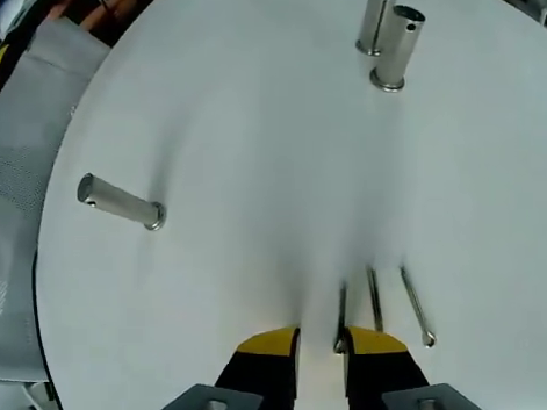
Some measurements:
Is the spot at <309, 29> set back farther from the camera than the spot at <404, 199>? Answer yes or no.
yes

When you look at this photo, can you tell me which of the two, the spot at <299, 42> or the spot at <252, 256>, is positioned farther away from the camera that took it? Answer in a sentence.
The spot at <299, 42> is farther.

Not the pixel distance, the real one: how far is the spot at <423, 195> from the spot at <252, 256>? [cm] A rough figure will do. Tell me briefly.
Around 10 cm, point to point.

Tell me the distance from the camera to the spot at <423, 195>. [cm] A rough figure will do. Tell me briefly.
Approximately 13 cm.

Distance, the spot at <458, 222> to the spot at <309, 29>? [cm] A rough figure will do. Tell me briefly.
20 cm

